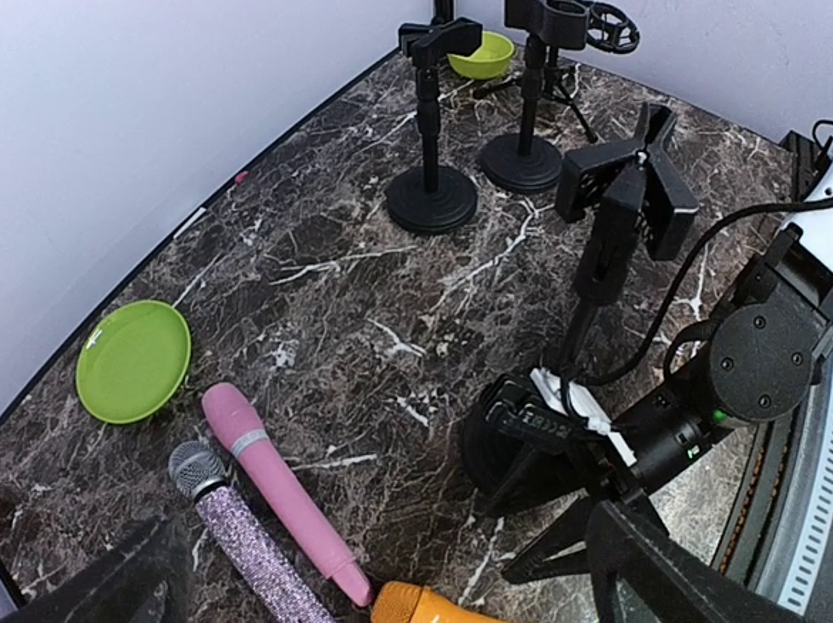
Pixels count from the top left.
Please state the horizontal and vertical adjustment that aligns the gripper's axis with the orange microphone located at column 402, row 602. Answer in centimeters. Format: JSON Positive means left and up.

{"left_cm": -1.3, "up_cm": -24.9}

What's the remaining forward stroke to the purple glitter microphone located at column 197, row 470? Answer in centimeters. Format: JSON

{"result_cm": 21.6}

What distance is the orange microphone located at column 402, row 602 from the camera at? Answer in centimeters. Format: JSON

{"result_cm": 30.5}

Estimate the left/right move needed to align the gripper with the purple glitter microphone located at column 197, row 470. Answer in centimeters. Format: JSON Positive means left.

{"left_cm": 15.9}

